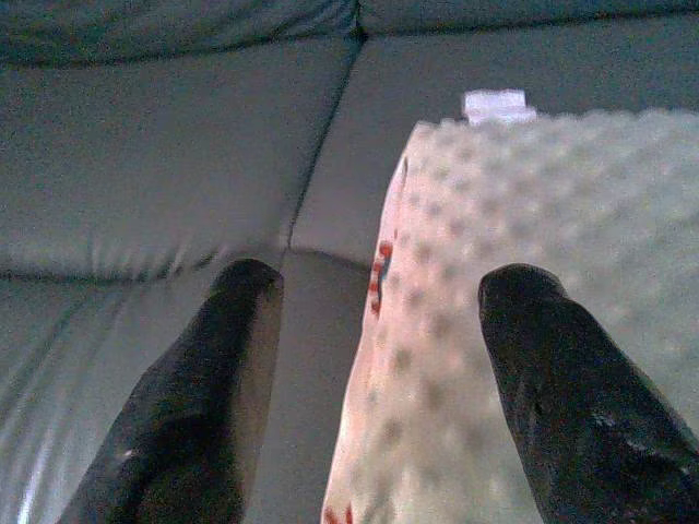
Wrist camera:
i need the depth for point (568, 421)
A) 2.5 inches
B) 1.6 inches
A
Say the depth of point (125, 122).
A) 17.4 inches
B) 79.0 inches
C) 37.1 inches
A
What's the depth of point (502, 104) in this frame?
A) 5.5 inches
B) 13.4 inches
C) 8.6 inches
B
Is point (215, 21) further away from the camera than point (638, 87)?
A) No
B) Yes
B
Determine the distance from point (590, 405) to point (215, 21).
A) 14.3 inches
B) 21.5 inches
B
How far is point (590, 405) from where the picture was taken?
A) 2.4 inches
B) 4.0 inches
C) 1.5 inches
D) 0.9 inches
A
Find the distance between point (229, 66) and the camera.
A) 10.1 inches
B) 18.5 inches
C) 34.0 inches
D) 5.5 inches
B
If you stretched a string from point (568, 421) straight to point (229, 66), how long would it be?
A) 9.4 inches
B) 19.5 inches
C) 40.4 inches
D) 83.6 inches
B
